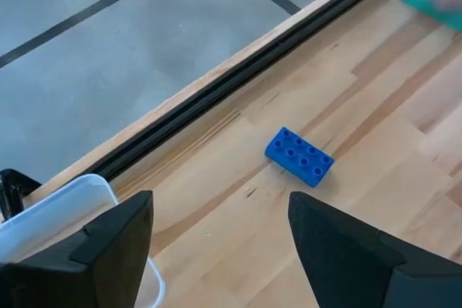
**Question:** How wide do my fingers need to spread to hold the blue brick seen at 299,157?
**Answer:** around 3.7 cm

**Question:** What would a ruler say the blue brick seen at 299,157 is, lengthwise?
**Answer:** around 6.3 cm

**Question:** What is the distance between the camera and the blue brick seen at 299,157?
**Answer:** around 31.1 cm

